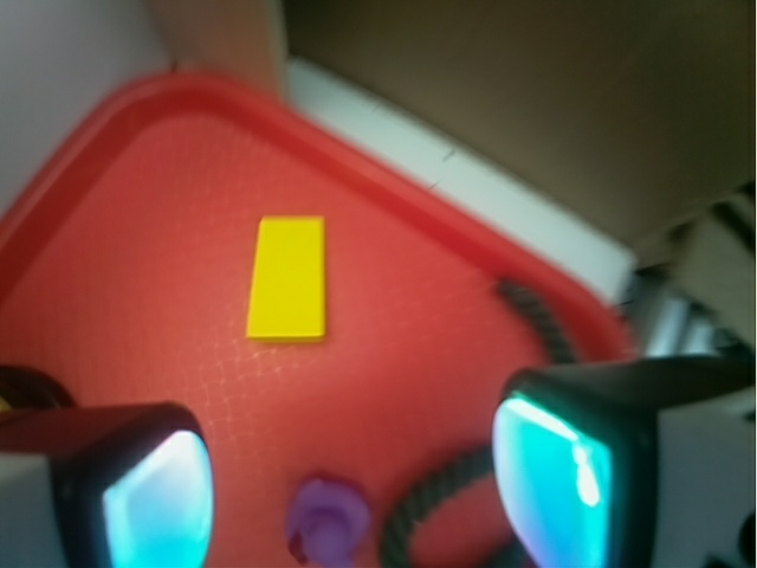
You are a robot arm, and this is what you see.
narrower than 5 centimetres, the yellow block seen at (288, 298)? Reply YES or NO.
YES
